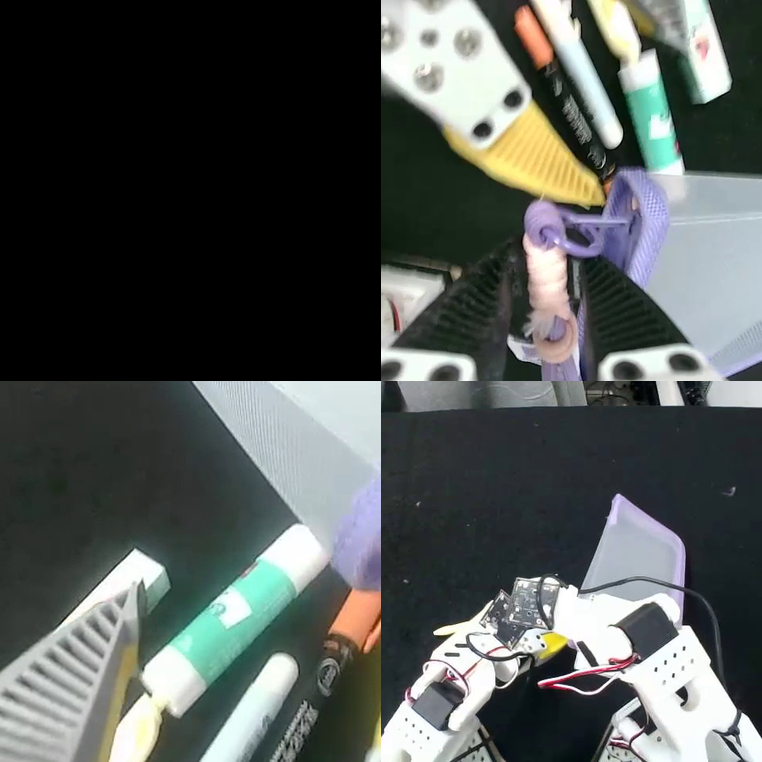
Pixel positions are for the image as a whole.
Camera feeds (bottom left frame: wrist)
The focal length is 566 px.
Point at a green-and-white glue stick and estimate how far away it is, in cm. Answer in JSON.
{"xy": [237, 617], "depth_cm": 20.2}
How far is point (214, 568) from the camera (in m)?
0.234
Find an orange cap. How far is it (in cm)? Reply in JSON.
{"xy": [356, 617], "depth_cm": 20.3}
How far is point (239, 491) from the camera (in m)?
0.259
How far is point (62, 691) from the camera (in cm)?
9.7
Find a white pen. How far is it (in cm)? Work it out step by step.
Pixel: (243, 732)
Edge pixels: (221, 729), (255, 752)
Size in the image = √((255 - 221)² + (752 - 729)²) = 41 px
Actual size ≈ 1.3 cm
Distance from the camera = focal length × actual size / size in the image = 566 × 1.3 / 41 = 17.9 cm
